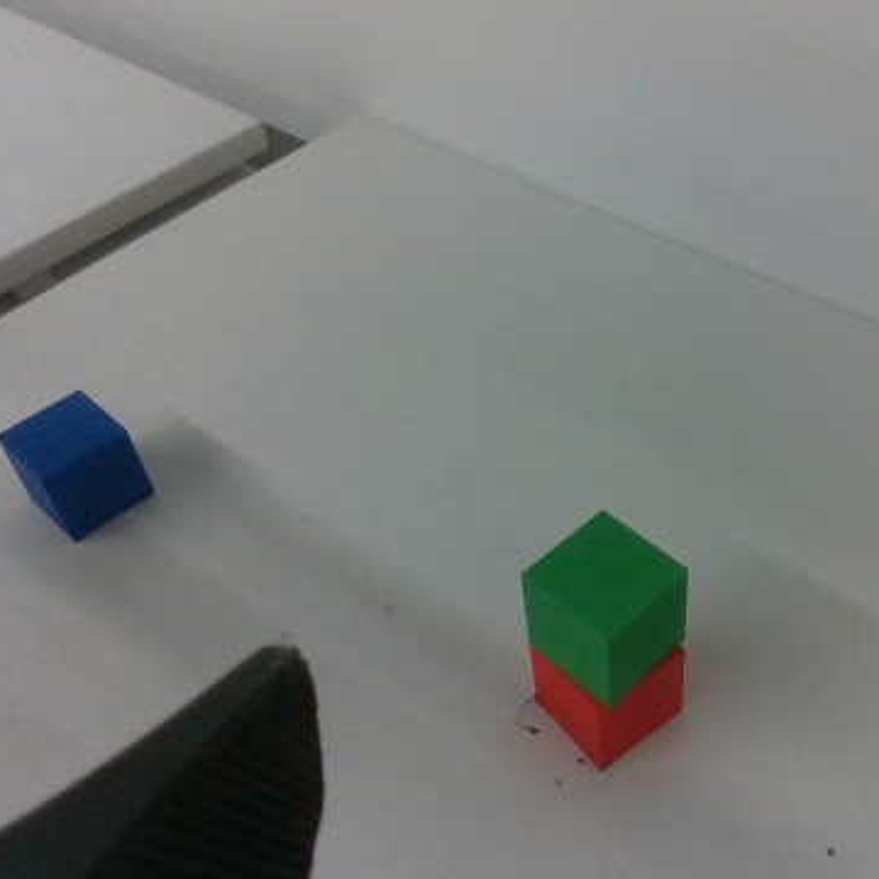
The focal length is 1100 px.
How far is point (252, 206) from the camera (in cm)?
83.8
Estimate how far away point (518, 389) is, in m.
0.694
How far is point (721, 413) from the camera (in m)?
0.678
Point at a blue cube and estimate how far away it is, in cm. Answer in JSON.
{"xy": [76, 460], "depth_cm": 57.2}
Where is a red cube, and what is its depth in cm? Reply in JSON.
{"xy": [611, 699], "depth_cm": 46.4}
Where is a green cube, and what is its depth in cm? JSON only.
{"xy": [604, 601], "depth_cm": 44.0}
